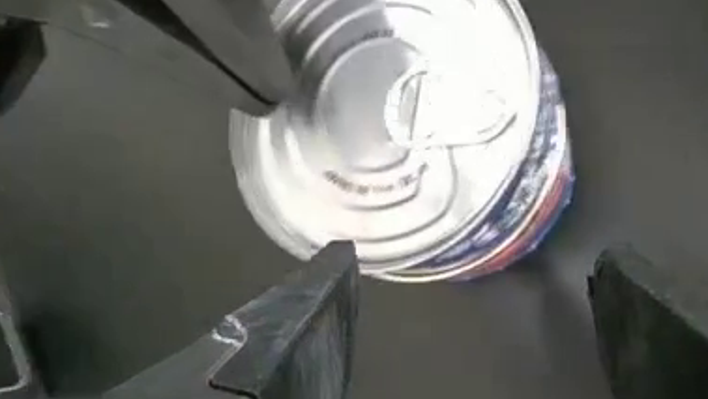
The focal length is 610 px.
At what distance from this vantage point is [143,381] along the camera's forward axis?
0.223 feet

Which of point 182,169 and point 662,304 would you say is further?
point 182,169

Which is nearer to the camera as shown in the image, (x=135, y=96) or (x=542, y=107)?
(x=542, y=107)

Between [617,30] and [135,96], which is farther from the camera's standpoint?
[135,96]

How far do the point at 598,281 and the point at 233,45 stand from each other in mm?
100

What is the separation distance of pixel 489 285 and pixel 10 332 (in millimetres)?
216

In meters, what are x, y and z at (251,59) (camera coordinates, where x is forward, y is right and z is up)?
(0.153, -0.024, 0.034)

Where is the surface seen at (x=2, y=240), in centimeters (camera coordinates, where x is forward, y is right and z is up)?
(33.4, -17.3, -2.0)

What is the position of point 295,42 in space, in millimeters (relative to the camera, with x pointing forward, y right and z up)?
(169, -15, 42)

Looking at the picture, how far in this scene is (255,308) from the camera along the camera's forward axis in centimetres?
8.3

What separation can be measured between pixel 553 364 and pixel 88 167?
23.4cm

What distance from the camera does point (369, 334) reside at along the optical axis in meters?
0.228

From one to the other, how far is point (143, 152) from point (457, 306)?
0.167 metres

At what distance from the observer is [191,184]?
282mm

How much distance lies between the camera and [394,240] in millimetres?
146

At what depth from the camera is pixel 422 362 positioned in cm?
21.7

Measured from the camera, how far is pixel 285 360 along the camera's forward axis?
0.070 meters

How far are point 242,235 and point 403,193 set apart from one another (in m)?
0.129

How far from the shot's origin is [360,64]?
0.529ft

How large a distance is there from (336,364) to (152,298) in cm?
20.5

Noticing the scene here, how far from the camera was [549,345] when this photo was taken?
0.197m

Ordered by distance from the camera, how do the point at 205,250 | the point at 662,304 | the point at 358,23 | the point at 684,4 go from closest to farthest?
the point at 662,304
the point at 358,23
the point at 684,4
the point at 205,250

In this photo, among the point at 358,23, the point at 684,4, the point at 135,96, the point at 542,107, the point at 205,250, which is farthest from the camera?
the point at 135,96
